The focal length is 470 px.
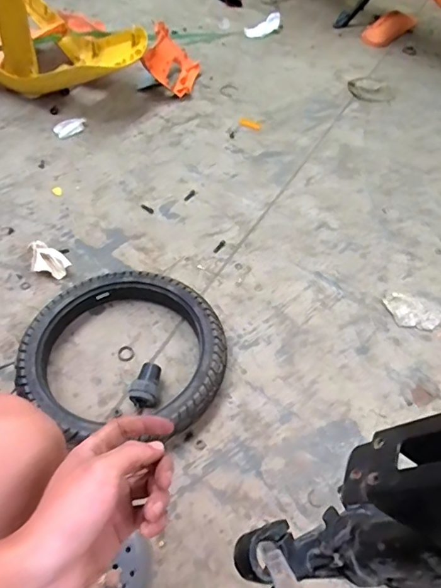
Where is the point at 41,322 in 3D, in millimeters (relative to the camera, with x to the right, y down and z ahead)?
(-330, 52, 858)

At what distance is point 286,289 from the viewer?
101.0 centimetres

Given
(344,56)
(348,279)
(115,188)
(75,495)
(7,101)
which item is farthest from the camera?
(344,56)

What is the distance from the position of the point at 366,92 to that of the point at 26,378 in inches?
51.23

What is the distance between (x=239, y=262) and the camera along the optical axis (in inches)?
41.51

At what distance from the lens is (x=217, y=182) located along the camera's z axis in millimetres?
1209

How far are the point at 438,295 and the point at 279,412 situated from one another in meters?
0.456

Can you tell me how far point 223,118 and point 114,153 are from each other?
1.170 ft

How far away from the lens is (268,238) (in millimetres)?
1100

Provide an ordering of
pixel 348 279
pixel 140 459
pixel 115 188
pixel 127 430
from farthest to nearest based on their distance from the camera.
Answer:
pixel 115 188, pixel 348 279, pixel 127 430, pixel 140 459

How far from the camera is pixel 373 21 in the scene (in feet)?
5.801

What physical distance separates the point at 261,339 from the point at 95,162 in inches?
25.96

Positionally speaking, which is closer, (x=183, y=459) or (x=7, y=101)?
(x=183, y=459)

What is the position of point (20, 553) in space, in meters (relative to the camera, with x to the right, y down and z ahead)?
(-0.122, 0.159, 0.285)

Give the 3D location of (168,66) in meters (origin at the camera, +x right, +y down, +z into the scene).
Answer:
(-0.162, -0.708, 1.450)

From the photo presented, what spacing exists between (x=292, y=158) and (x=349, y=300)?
49.6 centimetres

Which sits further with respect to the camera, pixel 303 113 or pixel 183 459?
pixel 303 113

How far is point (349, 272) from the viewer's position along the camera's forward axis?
1.049 m

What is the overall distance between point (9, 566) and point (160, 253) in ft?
2.695

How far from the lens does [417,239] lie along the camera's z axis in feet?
3.672

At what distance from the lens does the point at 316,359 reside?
35.64 inches

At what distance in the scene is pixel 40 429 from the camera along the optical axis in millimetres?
383

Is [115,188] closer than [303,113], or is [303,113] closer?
[115,188]
